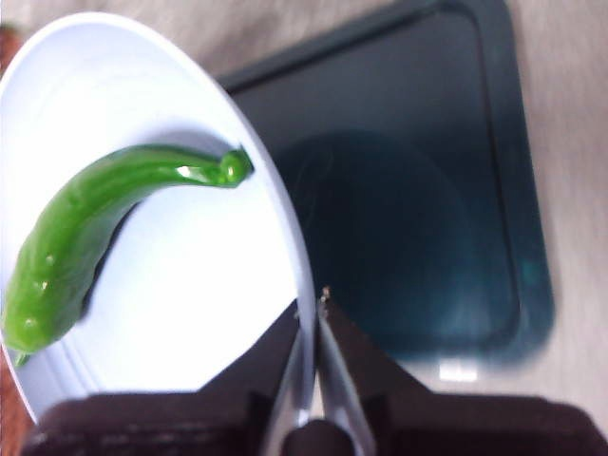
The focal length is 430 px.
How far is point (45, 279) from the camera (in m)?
0.17
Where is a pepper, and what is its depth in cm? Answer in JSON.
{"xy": [64, 247], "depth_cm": 17.1}
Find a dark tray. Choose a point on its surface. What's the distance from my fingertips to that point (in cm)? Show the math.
Where the fingertips would meet: pixel (315, 329), depth ≈ 12.3 cm
Dark tray: pixel (389, 123), depth ≈ 20.4 cm
Forward = object depth − fingertip depth = 20.4 − 12.3 = 8.1 cm
Right of the fingertips ≈ 3.6 cm
Down from the fingertips ≈ -7.9 cm
Distance = √(forward² + right² + down²) = √(8.1² + 3.6² + (-7.9)²) = 11.9 cm
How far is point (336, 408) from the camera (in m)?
0.10
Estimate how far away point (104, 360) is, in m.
0.20
